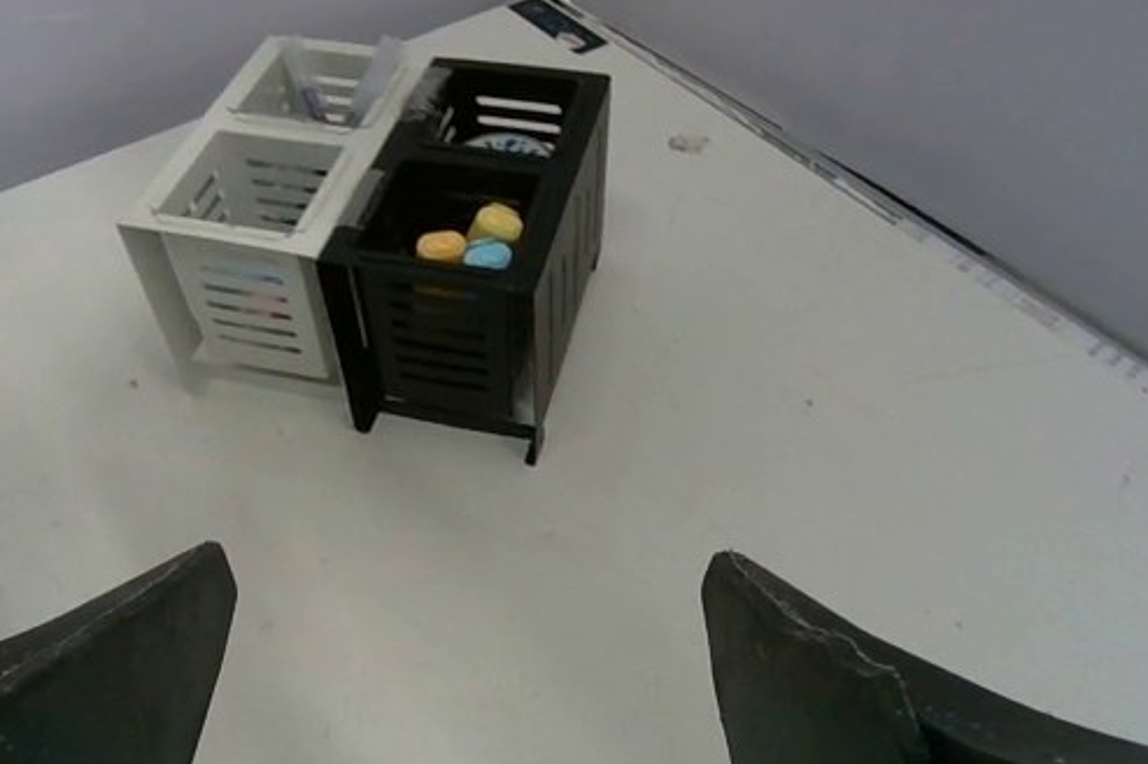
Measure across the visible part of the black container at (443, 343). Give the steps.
Real size ≈ 21.0 cm
Edges: (429, 419), (497, 64)
Apparent size = √((497 − 429)² + (419 − 64)²) = 361 px
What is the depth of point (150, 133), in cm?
77.1
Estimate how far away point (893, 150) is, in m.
0.664
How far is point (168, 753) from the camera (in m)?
0.124
